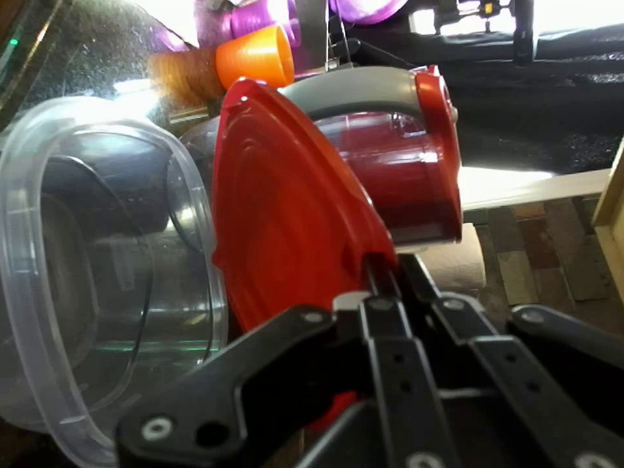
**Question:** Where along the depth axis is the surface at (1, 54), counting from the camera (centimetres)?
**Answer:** 29.2cm.

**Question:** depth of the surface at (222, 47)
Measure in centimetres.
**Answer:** 58.8cm.

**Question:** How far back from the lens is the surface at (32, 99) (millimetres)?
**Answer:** 288mm.

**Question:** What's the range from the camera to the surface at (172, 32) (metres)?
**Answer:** 0.480m.

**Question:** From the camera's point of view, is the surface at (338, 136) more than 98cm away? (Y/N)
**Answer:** N.

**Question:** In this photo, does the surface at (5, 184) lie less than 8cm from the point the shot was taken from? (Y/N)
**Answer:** N.

